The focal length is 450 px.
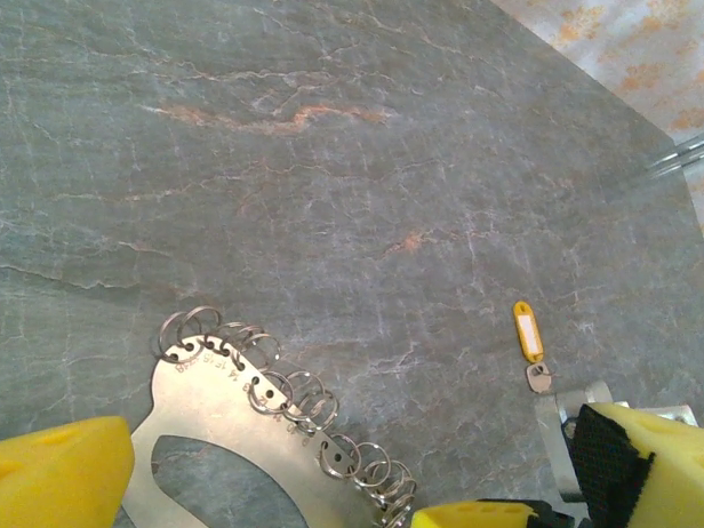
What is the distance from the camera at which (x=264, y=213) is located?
25.8 cm

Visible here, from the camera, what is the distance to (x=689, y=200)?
679 millimetres

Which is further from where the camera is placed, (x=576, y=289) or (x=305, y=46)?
(x=576, y=289)

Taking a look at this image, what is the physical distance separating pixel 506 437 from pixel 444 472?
64 millimetres

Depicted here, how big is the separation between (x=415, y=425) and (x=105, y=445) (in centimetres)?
21.3

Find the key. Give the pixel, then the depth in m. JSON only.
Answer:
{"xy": [538, 378], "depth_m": 0.345}

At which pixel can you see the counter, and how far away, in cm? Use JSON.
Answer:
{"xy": [328, 158], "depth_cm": 29.8}

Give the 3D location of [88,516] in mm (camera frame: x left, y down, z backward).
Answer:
(47, 45, -80)

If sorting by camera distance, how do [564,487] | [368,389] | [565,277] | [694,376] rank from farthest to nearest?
[694,376] > [565,277] > [368,389] > [564,487]

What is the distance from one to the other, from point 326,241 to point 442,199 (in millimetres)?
120

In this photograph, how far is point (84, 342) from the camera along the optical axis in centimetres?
18.8

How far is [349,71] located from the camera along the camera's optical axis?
33.6 centimetres

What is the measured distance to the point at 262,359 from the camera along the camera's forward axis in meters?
0.230

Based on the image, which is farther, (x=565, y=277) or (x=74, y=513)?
(x=565, y=277)

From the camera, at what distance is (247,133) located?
0.268 m

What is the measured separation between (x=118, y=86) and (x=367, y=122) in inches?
6.55

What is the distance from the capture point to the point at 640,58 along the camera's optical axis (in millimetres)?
586

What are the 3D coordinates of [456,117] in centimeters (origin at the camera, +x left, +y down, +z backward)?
(-9.2, -13.0, -39.7)

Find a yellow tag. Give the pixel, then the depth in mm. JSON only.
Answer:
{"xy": [526, 330], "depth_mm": 352}

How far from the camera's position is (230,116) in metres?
0.265
